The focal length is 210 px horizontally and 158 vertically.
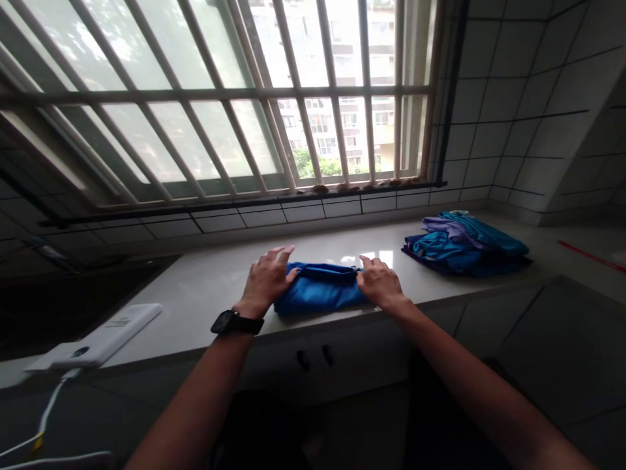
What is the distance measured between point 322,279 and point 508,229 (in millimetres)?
750

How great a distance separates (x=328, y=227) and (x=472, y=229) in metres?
0.56

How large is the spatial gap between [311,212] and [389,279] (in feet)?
1.81

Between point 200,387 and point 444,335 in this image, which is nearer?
point 444,335

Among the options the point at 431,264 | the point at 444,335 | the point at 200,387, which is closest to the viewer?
the point at 444,335

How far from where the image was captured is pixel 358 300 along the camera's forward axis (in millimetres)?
426

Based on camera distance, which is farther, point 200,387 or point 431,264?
point 431,264

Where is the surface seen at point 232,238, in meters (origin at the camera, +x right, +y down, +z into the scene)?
(-0.306, 0.023, 0.914)

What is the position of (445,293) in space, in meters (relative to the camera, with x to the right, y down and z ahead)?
(0.305, 0.181, 0.417)

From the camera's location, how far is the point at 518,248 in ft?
1.29

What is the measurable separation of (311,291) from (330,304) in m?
0.06

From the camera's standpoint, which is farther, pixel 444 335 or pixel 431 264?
pixel 431 264

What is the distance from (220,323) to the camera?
32.6 cm

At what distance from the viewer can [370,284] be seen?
1.172 ft

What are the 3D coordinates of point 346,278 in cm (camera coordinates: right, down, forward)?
(7.7, 13.4, 46.4)

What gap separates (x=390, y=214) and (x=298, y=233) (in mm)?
418

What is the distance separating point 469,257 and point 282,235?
0.72 meters

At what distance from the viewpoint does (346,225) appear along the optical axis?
0.90 metres

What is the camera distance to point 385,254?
1006 millimetres

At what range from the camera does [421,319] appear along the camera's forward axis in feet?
0.90

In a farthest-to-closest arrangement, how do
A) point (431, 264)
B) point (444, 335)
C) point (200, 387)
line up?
point (431, 264) > point (200, 387) > point (444, 335)

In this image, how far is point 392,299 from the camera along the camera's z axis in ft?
1.02

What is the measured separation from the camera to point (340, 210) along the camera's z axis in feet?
2.73
